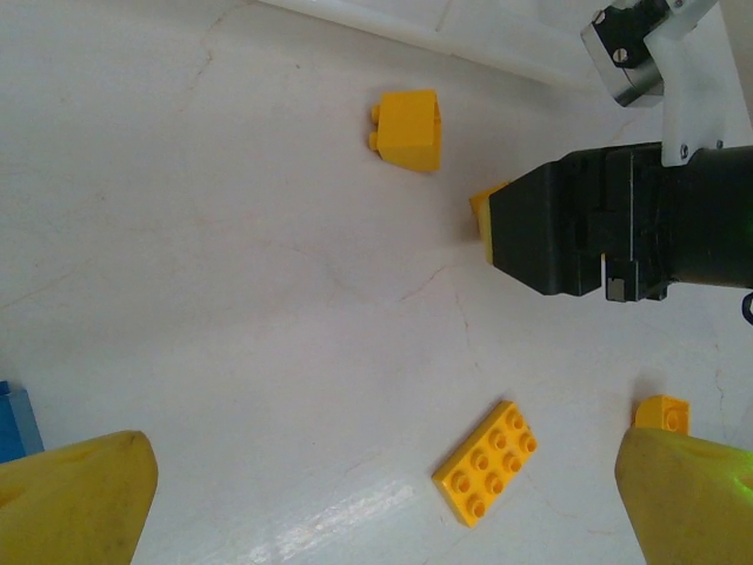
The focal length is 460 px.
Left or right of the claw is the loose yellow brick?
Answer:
Right.
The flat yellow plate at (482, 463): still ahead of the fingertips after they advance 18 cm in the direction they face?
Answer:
Nope.
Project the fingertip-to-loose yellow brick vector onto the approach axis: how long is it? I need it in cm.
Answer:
Around 17.6 cm.
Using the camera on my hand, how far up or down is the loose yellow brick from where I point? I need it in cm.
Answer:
3.9 cm up.
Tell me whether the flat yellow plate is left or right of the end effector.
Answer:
Right.
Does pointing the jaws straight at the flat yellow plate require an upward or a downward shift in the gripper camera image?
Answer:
Down.
